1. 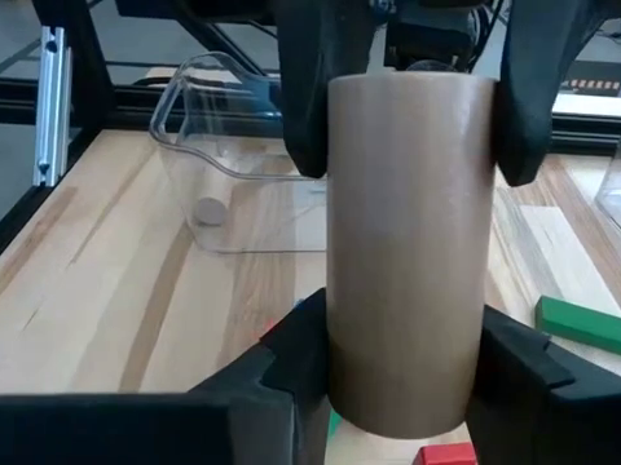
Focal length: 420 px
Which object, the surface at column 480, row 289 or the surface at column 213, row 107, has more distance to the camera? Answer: the surface at column 213, row 107
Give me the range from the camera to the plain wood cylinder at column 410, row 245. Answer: roughly 6.5 centimeters
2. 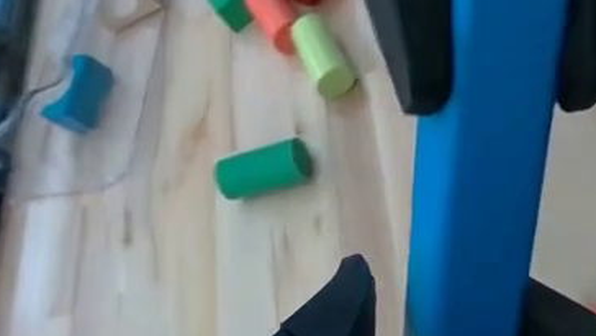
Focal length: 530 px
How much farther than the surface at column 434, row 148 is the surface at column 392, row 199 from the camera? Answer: roughly 26.3 centimeters
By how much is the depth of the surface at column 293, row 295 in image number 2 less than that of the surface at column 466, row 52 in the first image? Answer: 6.1 centimeters
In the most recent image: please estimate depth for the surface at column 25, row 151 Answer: roughly 53.9 centimeters
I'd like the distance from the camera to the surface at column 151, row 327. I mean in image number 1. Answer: roughly 30.1 centimeters
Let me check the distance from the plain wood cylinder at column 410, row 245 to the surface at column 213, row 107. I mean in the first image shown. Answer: roughly 42.7 centimeters
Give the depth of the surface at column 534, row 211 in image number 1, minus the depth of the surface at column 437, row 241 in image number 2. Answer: 32.8 centimeters
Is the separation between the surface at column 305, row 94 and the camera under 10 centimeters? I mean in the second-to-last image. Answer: yes
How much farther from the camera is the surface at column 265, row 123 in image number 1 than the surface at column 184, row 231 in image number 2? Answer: 6.4 centimeters
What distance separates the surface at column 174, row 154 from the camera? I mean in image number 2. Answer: roughly 44.6 centimeters
